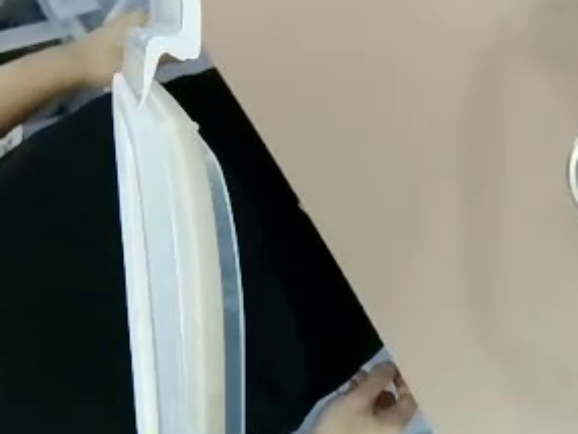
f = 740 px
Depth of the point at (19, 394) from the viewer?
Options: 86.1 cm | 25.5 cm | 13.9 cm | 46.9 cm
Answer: 46.9 cm
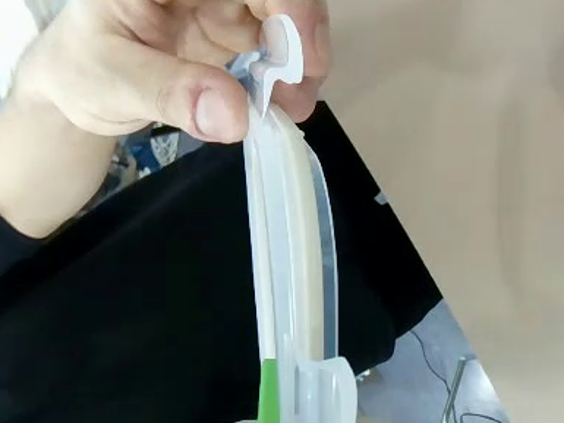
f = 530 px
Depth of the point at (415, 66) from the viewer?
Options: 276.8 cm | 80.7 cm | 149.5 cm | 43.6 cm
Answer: 43.6 cm
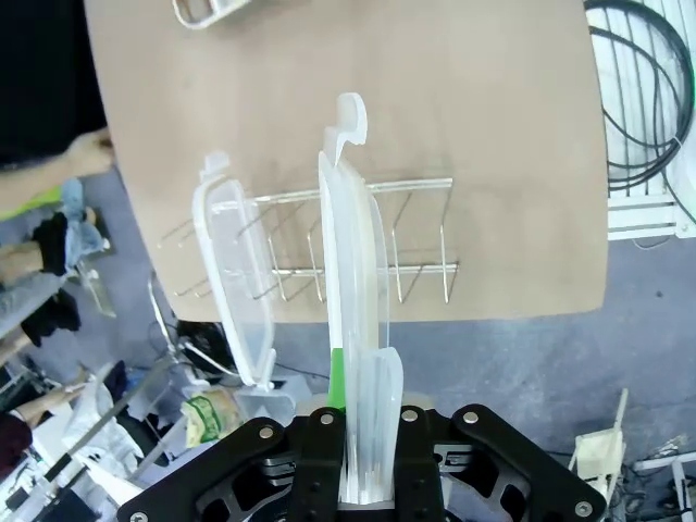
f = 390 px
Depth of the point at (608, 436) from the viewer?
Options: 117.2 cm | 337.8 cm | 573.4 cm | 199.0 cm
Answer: 117.2 cm
